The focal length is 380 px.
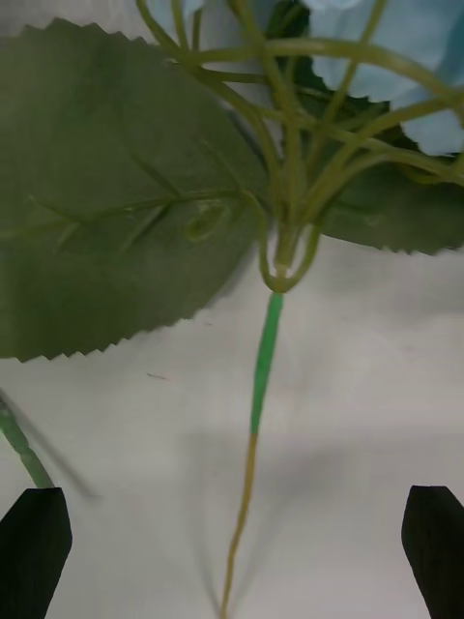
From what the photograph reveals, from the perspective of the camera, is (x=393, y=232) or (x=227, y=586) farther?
(x=227, y=586)

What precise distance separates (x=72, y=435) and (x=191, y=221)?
0.10 metres

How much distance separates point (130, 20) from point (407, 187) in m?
0.09

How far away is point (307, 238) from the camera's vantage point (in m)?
0.12

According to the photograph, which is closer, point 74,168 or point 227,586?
point 74,168

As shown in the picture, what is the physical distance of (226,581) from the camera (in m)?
0.18

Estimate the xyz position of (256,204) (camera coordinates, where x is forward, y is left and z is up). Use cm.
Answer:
(11.2, -0.9, 3.1)

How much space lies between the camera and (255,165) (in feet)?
0.35

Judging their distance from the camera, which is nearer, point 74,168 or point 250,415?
point 74,168

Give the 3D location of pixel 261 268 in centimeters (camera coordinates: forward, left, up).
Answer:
(12.0, -1.1, 1.3)

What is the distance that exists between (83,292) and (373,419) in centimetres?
11.1

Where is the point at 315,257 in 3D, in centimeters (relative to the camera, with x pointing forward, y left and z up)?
(11.7, -2.7, 1.6)

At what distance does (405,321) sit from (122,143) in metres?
0.10

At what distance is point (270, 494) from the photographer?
0.16 metres

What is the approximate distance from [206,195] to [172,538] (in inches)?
5.97

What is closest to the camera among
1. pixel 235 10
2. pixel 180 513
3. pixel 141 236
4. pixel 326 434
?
pixel 235 10

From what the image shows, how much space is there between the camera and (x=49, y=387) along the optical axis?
14.7 centimetres

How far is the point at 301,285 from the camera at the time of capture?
12.1 cm

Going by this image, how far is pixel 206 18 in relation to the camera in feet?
0.32

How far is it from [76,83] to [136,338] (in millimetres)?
79

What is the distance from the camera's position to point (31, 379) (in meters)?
0.15

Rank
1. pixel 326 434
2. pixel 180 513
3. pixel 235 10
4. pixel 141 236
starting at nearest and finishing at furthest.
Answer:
1. pixel 235 10
2. pixel 141 236
3. pixel 326 434
4. pixel 180 513

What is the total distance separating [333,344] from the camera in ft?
0.42
